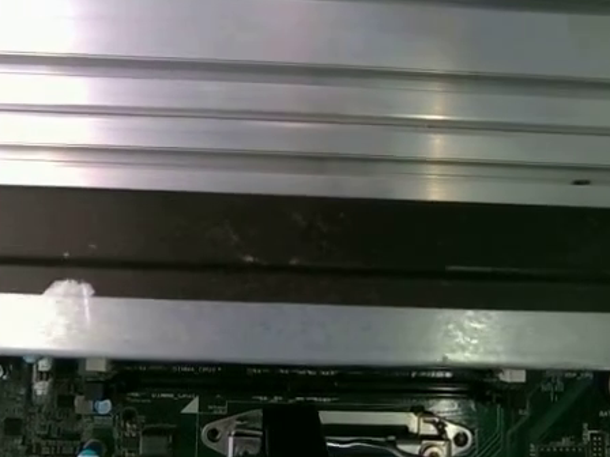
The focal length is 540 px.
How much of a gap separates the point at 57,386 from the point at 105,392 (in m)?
0.03

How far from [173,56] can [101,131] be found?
4.6cm

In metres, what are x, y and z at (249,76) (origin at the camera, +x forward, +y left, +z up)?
(0.238, 0.025, 0.068)

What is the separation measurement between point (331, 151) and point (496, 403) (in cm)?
12.2

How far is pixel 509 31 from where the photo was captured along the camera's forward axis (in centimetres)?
25.3

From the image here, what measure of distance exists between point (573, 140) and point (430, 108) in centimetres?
6.9

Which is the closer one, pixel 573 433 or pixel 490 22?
pixel 573 433

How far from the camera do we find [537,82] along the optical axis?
10.06 inches

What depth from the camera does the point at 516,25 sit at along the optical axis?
253 millimetres

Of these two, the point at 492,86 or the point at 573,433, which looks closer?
the point at 573,433

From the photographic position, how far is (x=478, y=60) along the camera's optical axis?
251mm

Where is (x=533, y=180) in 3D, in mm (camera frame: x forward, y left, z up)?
(255, -104, 22)

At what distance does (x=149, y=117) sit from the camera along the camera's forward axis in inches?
9.20

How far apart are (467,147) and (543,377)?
102 mm

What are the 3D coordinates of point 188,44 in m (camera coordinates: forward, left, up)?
(0.234, 0.051, 0.082)

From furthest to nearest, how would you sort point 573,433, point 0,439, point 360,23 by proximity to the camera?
point 360,23 → point 573,433 → point 0,439

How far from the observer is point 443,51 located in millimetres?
249

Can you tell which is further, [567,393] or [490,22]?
[490,22]

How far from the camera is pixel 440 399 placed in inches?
8.35

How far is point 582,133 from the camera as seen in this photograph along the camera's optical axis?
10.19 inches

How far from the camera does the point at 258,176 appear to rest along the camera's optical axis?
24.0 cm

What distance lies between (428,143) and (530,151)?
4.8cm

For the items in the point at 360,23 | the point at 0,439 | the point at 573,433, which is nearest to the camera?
the point at 0,439
